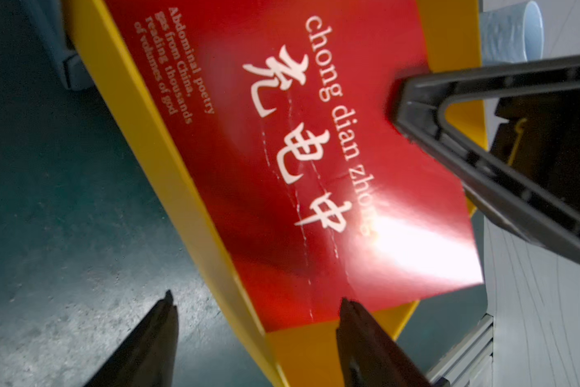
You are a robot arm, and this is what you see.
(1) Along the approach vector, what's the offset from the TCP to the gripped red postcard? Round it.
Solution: 4cm.
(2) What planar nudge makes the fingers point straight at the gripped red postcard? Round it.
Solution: Right 0cm and up 8cm.
